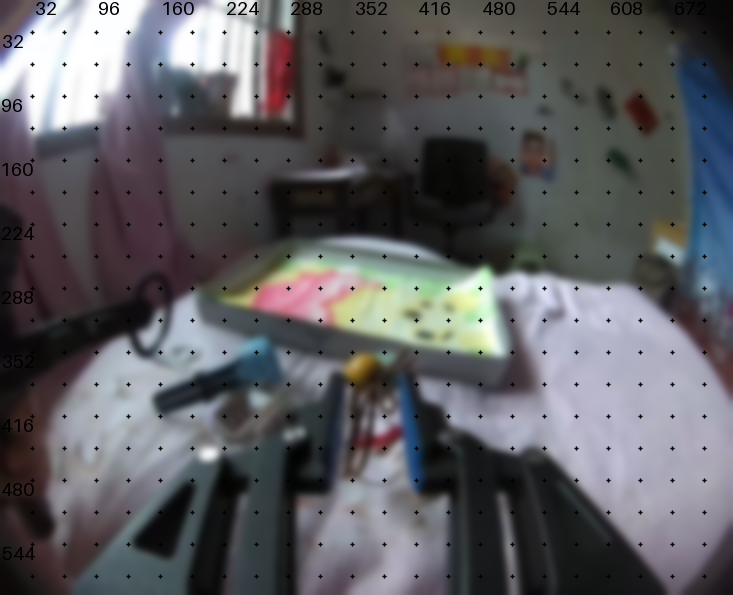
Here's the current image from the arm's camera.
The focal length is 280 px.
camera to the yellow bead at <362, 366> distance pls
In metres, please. 0.124 m
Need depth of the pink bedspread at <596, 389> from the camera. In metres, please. 0.224 m
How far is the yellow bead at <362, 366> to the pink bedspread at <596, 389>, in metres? 0.279 m
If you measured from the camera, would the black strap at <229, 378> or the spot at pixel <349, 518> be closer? the spot at pixel <349, 518>
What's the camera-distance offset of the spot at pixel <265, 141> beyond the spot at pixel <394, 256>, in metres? 0.581 m
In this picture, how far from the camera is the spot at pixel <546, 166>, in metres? 1.611 m
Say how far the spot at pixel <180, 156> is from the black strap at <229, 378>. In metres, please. 0.894 m
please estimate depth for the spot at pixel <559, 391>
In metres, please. 0.238 m
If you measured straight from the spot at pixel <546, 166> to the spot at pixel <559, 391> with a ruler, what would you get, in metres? 2.131 m
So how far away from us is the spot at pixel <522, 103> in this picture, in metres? 1.445 m
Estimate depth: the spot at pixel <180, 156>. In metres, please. 0.667 m
